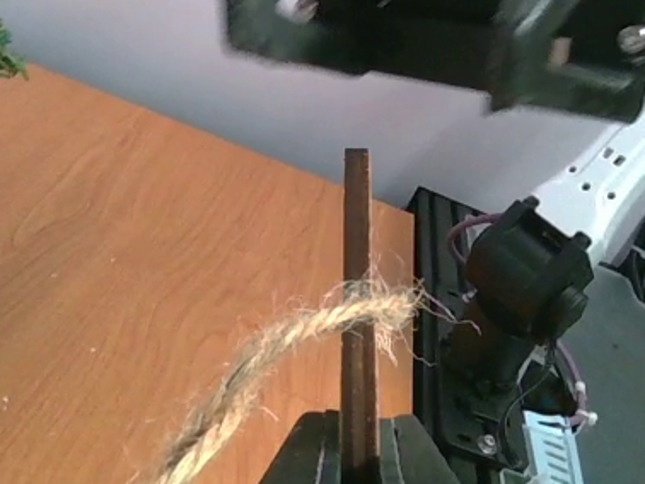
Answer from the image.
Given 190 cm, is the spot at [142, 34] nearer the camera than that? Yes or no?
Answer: yes
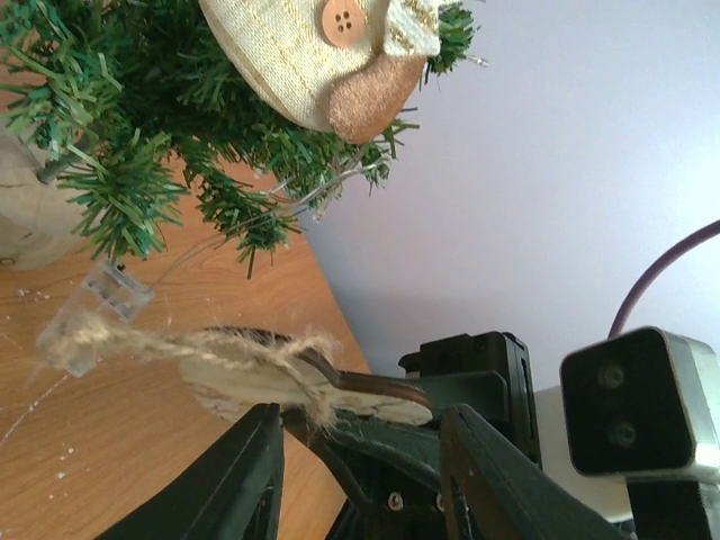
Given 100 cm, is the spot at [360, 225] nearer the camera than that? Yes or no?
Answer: yes
